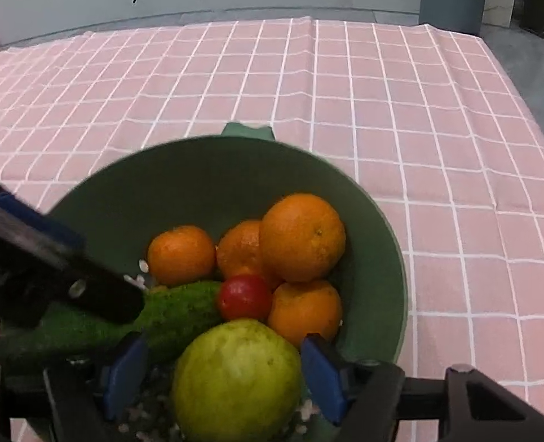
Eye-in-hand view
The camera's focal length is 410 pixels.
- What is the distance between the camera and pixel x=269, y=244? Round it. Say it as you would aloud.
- Nine inches.
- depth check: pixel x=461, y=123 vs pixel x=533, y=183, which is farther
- Pixel x=461, y=123.
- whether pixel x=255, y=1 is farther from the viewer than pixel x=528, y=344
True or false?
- True.
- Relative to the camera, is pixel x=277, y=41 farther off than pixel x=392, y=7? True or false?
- False.
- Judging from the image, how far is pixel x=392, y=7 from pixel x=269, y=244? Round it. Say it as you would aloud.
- Sixty-four inches.
